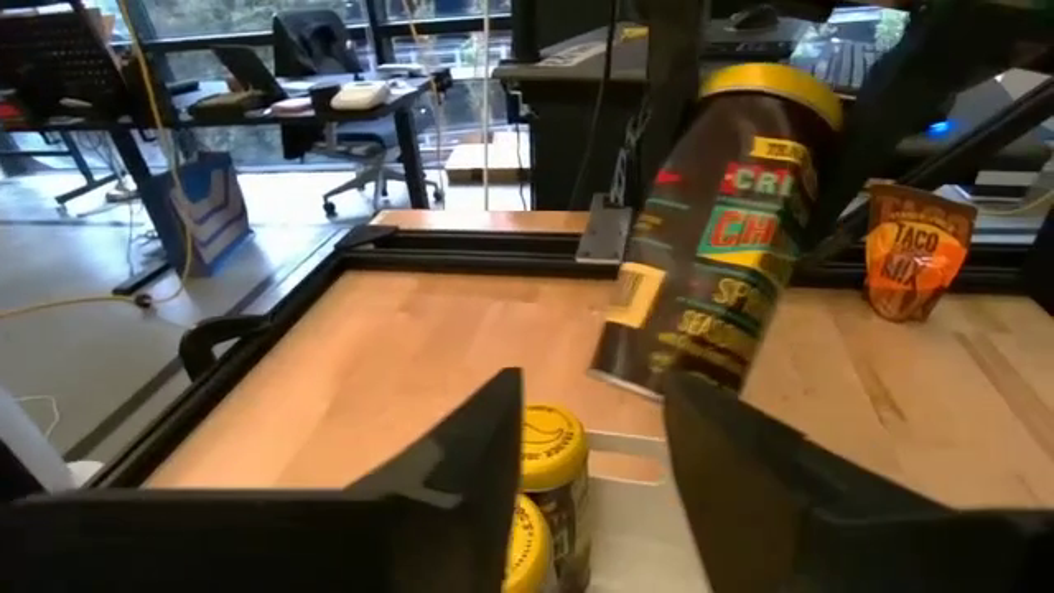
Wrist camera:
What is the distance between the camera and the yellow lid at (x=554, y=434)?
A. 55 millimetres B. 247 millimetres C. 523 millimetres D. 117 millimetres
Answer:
B
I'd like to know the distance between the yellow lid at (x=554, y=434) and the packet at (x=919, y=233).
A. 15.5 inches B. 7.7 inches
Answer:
A
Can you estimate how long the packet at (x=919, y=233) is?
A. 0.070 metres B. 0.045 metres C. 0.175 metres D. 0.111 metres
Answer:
D
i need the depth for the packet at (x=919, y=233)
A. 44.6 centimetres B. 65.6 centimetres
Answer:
A
